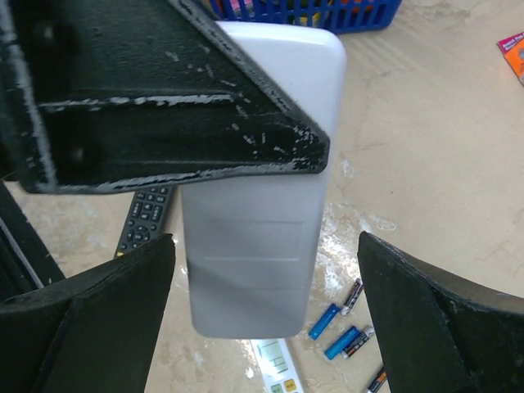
lateral move to align with the blue basket at pixel <337, 16> ... Right by 8.4 cm
axial distance tip to the blue basket at pixel <337, 16> ... 33.3 cm
the black remote at pixel <148, 213> left/right of gripper ... Left
end effector to the black remote at pixel <148, 213> axial ... 14.9 cm
